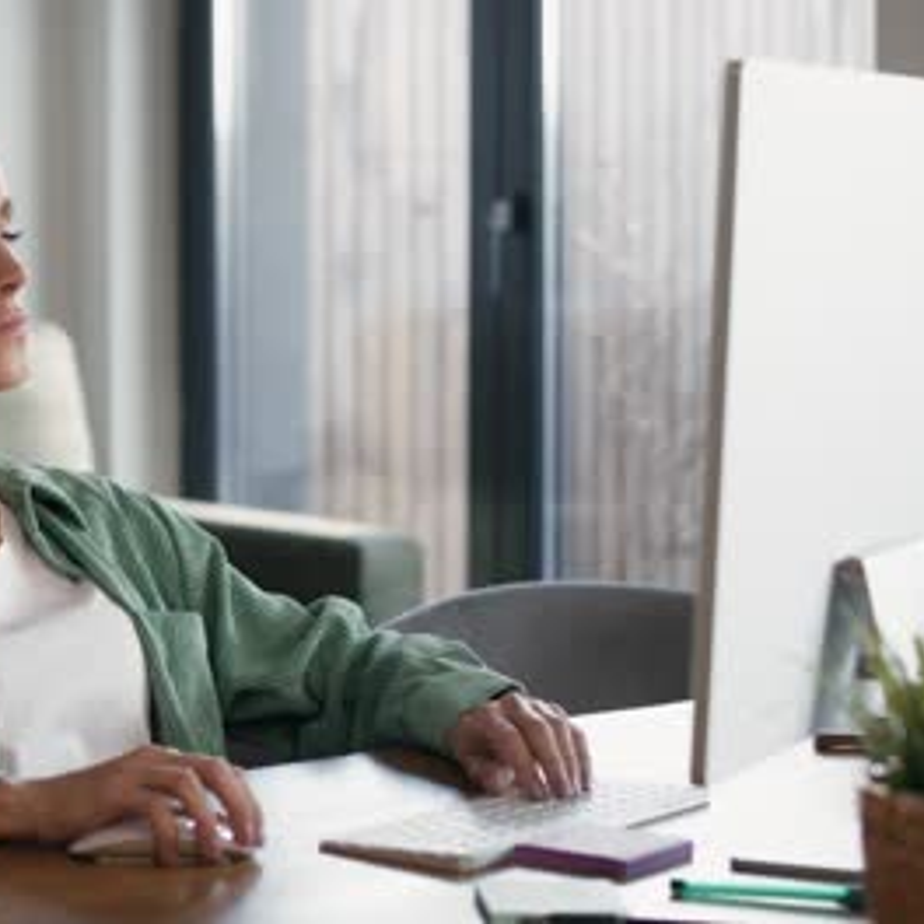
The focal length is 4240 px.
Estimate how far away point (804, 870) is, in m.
2.569
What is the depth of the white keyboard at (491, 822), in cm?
266.5
